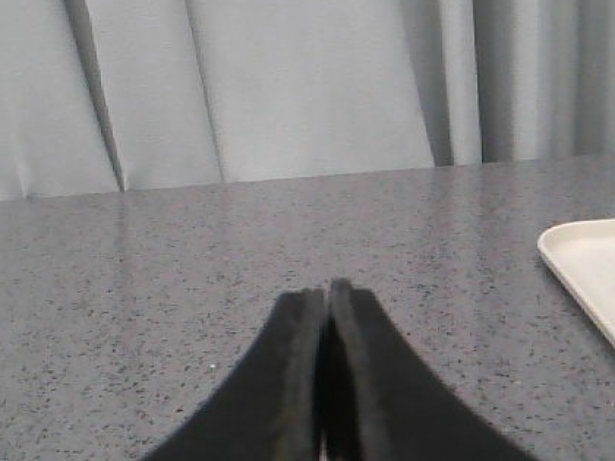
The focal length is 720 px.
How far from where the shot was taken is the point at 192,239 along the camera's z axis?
1.677 ft

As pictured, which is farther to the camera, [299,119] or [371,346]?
[299,119]

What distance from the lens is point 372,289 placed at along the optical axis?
1.336ft

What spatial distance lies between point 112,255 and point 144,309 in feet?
0.327

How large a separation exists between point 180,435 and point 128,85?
1.864 ft

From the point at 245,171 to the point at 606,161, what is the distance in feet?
1.028

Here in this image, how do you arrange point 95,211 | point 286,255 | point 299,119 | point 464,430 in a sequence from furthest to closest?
point 299,119, point 95,211, point 286,255, point 464,430

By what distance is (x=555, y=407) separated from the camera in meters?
0.291

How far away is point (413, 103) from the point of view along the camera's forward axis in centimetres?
62.4

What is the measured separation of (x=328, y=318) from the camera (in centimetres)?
10.9

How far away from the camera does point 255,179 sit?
64.9cm

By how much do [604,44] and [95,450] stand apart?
54.2 cm

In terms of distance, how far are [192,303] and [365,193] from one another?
8.26 inches

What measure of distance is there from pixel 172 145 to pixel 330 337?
0.546 meters

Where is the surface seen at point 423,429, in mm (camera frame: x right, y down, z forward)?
(12, 20, 73)

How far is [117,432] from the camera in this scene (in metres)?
0.304

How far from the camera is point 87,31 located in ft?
1.987

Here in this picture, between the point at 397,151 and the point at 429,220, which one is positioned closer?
the point at 429,220

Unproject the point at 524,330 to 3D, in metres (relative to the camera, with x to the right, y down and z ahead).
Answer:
(0.105, 0.048, 0.350)

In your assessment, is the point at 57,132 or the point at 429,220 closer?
the point at 429,220

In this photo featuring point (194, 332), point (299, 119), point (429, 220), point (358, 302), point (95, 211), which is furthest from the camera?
point (299, 119)

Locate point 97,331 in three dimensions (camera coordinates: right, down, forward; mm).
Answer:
(-111, 53, 391)

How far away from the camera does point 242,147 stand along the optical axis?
2.101 feet
